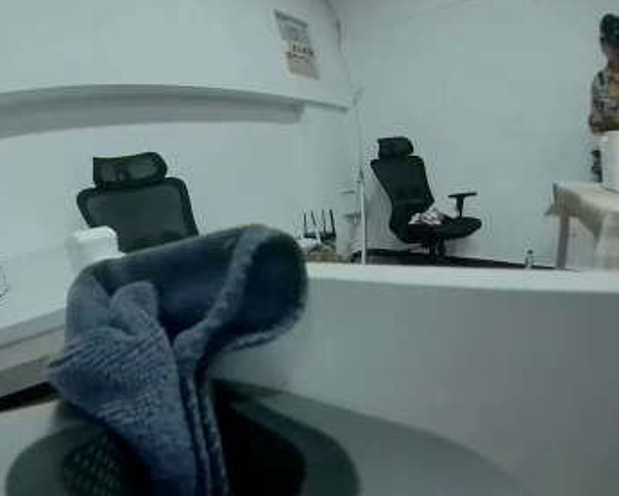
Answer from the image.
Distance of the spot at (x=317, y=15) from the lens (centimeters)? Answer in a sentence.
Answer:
The spot at (x=317, y=15) lies at roughly 217 centimeters from the camera.
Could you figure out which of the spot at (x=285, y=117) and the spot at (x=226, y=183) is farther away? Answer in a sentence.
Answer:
Between the spot at (x=226, y=183) and the spot at (x=285, y=117), the one that lies farther from the camera is the spot at (x=285, y=117).
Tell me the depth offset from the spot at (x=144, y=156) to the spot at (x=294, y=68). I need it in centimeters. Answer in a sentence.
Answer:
The extra depth of the spot at (x=294, y=68) over the spot at (x=144, y=156) is 91 centimeters.
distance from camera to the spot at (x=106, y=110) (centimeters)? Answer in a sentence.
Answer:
From where the picture was taken, the spot at (x=106, y=110) is about 100 centimeters away.
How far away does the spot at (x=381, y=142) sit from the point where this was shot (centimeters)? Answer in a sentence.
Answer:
Measured from the camera, the spot at (x=381, y=142) is 231 centimeters away.
